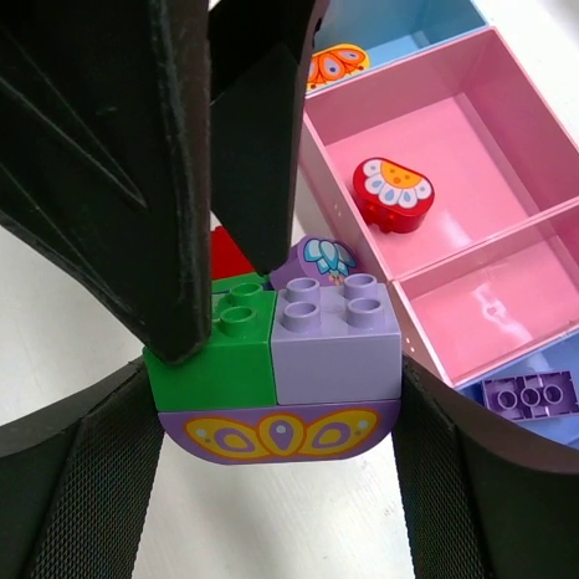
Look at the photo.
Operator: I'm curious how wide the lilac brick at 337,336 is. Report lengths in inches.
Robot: About 1.2in
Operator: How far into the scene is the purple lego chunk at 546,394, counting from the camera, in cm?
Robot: About 34.4cm
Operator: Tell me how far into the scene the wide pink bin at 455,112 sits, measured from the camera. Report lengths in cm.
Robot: About 42.1cm
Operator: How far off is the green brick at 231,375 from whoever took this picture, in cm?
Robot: About 12.0cm
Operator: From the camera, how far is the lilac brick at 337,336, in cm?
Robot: About 11.6cm
